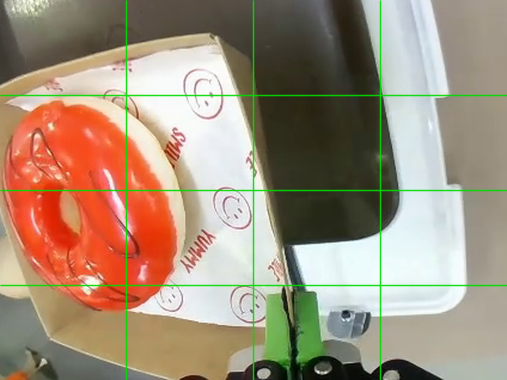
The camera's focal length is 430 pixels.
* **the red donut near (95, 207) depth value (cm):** 14.8
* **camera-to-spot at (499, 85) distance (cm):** 38.6
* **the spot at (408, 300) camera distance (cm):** 52.7
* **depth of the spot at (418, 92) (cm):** 41.2
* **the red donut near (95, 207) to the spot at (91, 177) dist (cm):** 1.1
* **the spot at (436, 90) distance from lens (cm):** 38.9
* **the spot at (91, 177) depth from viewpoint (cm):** 14.4
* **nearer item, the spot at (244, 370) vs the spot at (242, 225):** spot at (244, 370)
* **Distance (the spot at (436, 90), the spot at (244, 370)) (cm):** 35.8
